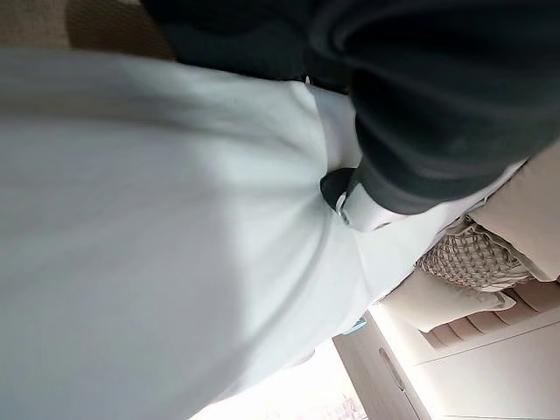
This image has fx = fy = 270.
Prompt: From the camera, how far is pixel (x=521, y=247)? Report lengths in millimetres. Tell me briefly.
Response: Pixel (x=521, y=247) lies at roughly 720mm from the camera.

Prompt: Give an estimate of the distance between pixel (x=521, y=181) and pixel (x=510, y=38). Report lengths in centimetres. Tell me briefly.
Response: The distance of pixel (x=521, y=181) from pixel (x=510, y=38) is about 69.1cm.

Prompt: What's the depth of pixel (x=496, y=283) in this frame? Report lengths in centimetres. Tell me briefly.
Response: From where the picture was taken, pixel (x=496, y=283) is about 85.2cm away.

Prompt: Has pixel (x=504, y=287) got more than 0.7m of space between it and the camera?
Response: yes

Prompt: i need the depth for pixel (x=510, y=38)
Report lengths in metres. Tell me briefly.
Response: The distance from the camera to pixel (x=510, y=38) is 0.091m.

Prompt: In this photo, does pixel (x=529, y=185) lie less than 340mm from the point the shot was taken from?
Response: no

